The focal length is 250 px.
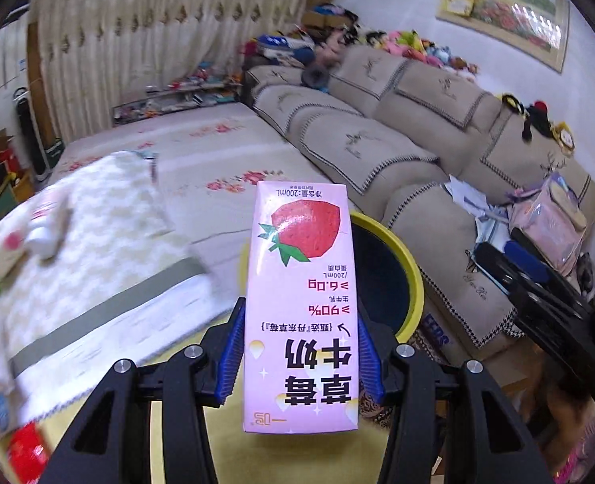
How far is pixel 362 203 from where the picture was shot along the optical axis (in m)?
1.079

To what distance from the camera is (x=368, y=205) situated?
41.33 inches

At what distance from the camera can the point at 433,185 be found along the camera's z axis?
2.886 feet

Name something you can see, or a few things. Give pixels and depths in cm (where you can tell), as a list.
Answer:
- red packet [26, 453]
- pink strawberry milk carton [303, 241]: 11.0 cm

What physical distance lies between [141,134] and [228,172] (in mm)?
1002

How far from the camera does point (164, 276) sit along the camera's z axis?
0.200 m

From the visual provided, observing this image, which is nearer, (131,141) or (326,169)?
(326,169)

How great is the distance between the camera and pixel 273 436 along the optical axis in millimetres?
130

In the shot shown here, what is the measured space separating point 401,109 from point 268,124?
992 millimetres

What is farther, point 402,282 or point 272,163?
point 272,163

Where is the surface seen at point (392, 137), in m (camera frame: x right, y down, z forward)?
(0.501, -0.552, 1.148)

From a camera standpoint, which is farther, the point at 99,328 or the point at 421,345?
the point at 421,345

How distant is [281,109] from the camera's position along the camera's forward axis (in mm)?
1486

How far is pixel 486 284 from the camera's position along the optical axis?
2.047ft

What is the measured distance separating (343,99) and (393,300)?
1833mm

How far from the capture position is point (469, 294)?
0.664 metres

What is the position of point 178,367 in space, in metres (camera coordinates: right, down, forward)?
(-0.038, 0.040, 0.064)

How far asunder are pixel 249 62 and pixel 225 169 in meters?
1.457
